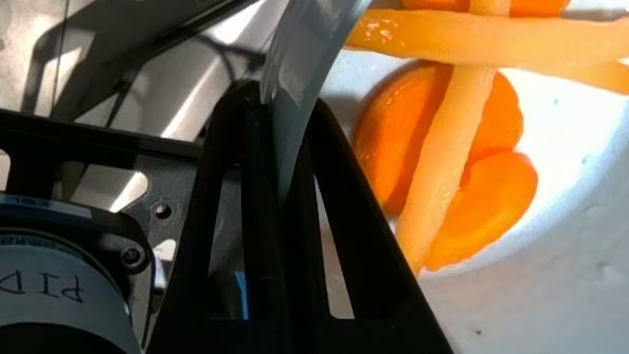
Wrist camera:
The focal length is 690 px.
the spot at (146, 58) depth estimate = 65.7 centimeters
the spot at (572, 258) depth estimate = 22.1 centimeters
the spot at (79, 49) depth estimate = 83.5 centimeters
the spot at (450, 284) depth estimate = 22.0 centimeters
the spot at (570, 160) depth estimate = 22.0 centimeters
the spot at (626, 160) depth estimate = 21.9 centimeters
